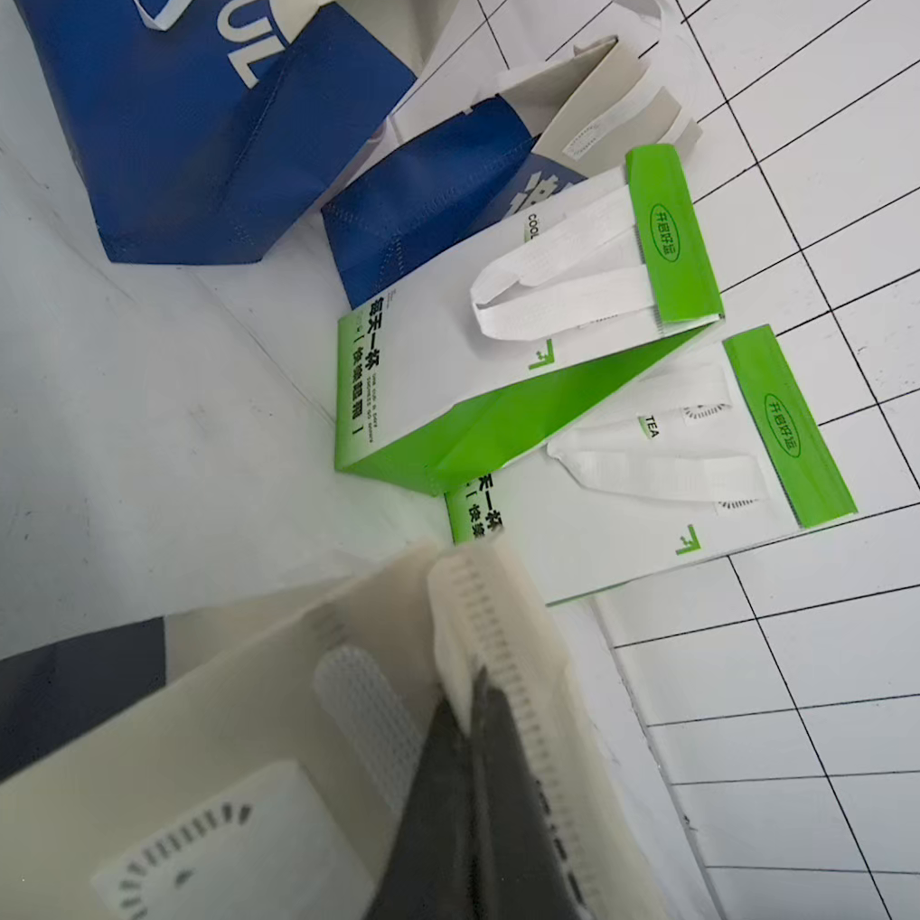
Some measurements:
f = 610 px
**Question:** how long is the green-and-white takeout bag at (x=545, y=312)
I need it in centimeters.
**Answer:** approximately 26.6 cm

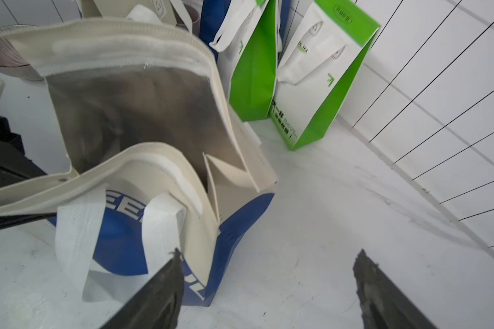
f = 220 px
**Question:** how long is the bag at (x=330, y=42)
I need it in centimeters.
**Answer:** approximately 26.1 cm

